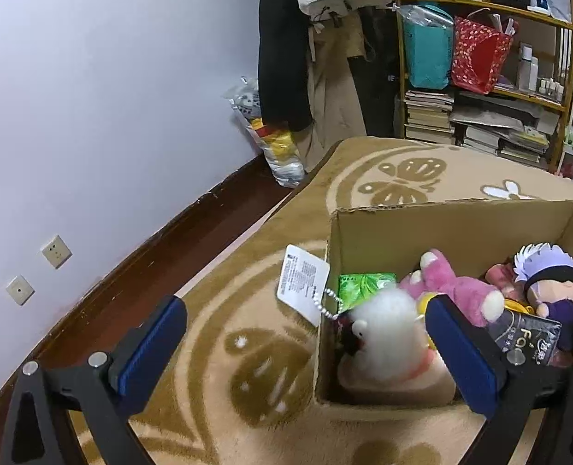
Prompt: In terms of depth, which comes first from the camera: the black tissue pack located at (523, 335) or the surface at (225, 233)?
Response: The black tissue pack located at (523, 335).

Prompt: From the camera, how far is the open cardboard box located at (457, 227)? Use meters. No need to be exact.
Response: 0.20 meters.

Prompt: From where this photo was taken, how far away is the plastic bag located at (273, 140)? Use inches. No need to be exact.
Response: 43 inches.

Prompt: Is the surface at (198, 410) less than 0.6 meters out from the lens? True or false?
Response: True.

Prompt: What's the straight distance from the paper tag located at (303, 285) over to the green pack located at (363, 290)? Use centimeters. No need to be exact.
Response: 9 centimeters.

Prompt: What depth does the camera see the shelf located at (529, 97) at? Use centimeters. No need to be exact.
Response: 64 centimeters.

